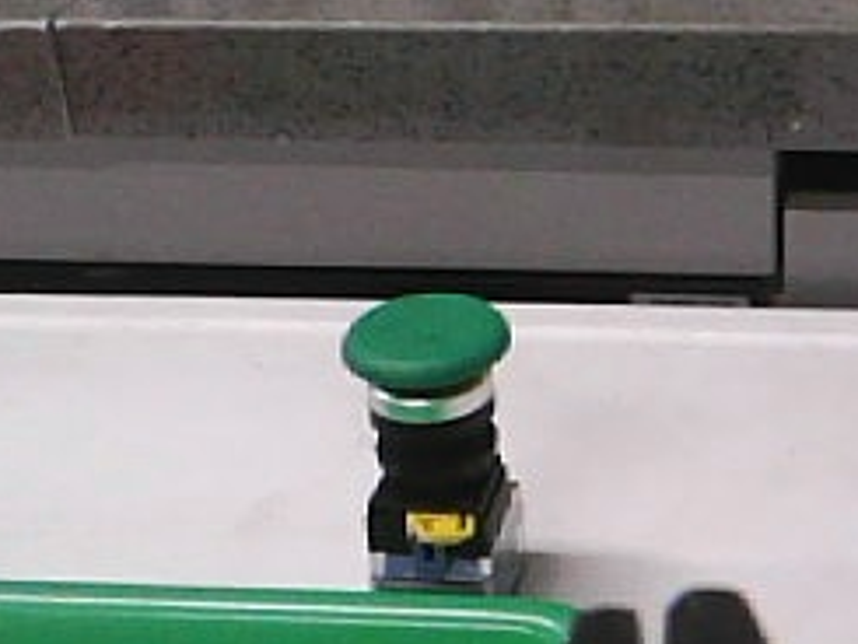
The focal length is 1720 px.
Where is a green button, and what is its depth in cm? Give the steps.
Location: (425, 344)
Edges: (344, 344), (509, 344)
Span in pixels = 509 - 344 = 165 px
Real span ≈ 3.7 cm
Distance = focal length * real span / span in pixels = 1720 * 3.7 / 165 = 38.6 cm
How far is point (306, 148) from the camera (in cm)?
55.5
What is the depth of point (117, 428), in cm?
50.7
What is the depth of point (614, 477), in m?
0.474
